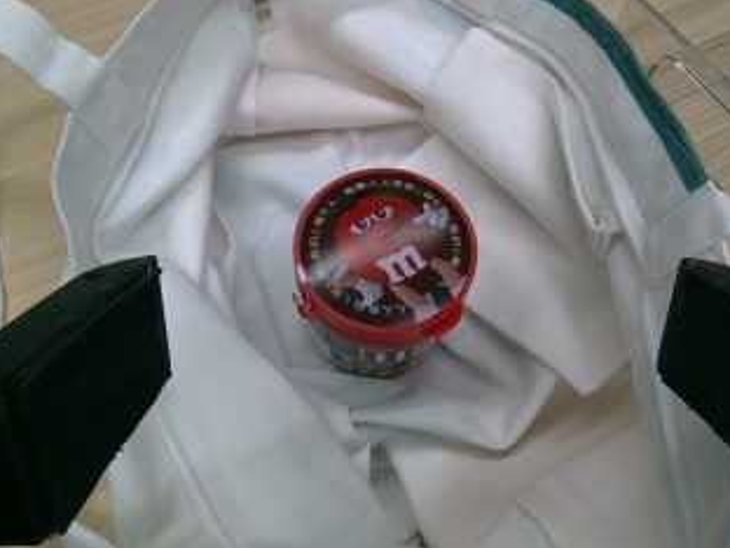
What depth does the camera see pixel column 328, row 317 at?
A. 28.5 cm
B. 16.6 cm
B. 16.6 cm

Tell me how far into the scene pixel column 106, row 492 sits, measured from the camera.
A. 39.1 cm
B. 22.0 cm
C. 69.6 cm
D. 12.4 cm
B. 22.0 cm

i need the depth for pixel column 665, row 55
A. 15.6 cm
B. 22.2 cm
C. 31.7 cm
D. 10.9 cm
C. 31.7 cm

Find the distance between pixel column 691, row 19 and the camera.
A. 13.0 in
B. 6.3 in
A. 13.0 in

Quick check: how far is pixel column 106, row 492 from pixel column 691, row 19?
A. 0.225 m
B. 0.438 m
B. 0.438 m

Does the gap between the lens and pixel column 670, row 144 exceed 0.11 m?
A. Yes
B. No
A. Yes

